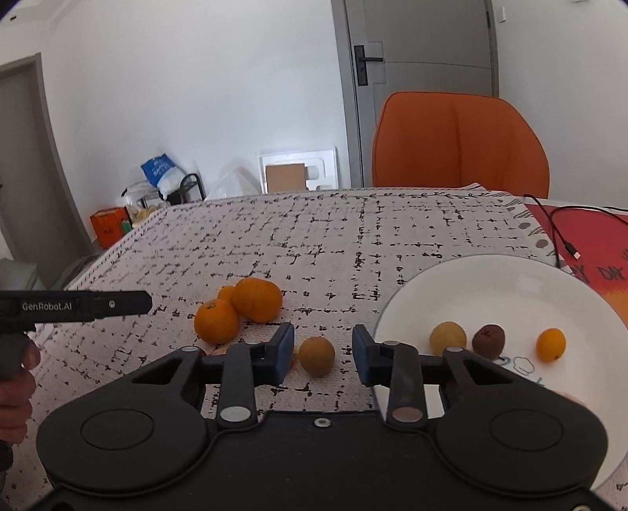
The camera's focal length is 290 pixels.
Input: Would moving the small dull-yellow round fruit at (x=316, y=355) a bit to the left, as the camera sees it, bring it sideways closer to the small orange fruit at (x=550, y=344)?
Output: no
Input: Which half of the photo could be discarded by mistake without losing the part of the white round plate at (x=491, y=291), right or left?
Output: left
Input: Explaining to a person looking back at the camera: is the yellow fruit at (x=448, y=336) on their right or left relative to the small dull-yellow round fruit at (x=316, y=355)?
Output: left
